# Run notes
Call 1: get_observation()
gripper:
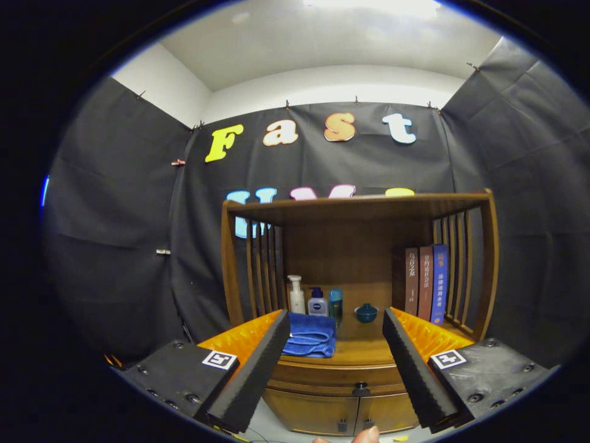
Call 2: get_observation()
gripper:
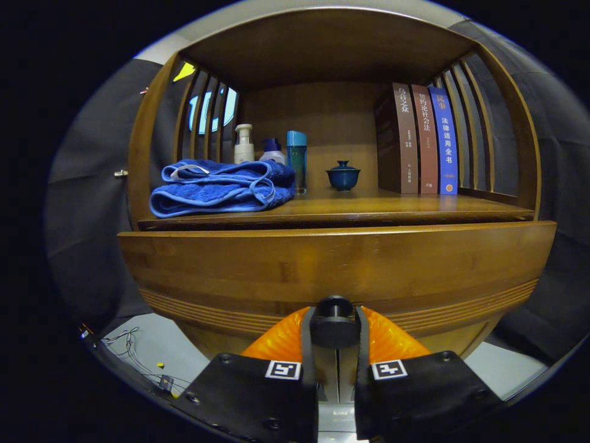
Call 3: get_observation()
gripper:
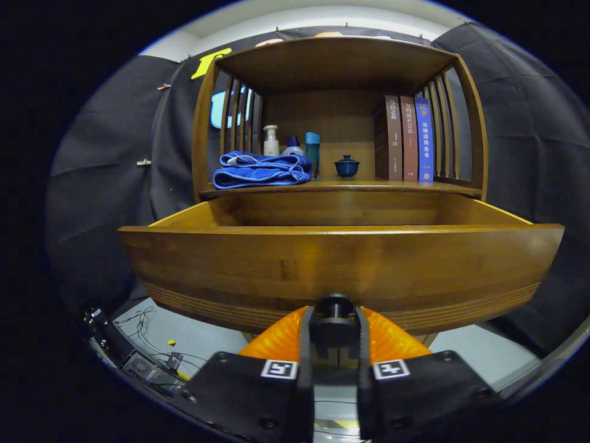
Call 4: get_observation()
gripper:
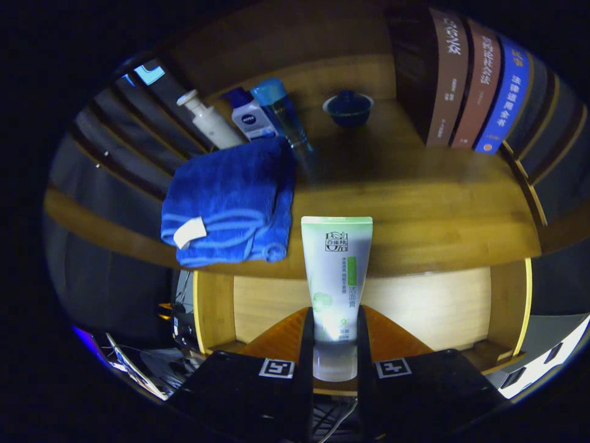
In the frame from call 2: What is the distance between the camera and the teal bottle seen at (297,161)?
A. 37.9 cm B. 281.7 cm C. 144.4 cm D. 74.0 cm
A
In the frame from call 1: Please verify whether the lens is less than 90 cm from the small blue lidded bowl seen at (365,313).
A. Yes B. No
A
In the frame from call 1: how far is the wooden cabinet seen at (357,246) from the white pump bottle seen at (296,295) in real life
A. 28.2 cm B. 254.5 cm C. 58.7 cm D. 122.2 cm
A
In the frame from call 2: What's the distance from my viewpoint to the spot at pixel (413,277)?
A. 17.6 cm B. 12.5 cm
B
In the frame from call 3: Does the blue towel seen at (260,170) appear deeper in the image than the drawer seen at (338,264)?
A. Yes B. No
A
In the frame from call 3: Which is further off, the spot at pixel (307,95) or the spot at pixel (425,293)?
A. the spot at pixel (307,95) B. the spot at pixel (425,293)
A
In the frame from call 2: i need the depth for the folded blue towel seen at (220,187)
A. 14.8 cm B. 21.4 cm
B
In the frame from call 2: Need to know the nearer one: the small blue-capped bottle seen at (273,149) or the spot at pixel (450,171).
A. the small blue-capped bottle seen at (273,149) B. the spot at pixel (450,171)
B
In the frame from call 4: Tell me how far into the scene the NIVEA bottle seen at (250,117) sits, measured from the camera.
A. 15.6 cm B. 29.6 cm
B
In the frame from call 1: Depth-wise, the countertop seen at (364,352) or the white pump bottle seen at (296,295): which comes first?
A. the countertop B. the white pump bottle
A
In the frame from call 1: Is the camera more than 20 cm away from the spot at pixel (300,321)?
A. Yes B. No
A
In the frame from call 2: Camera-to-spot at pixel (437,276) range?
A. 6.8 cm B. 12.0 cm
B
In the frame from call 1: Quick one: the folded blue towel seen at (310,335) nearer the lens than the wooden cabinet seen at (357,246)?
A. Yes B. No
A
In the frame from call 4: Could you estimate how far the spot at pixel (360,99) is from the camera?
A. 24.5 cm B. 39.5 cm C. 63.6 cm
A
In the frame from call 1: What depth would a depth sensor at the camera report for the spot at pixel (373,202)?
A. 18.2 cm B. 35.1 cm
B
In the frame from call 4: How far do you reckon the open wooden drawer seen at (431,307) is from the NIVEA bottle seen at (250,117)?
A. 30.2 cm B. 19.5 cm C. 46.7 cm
C
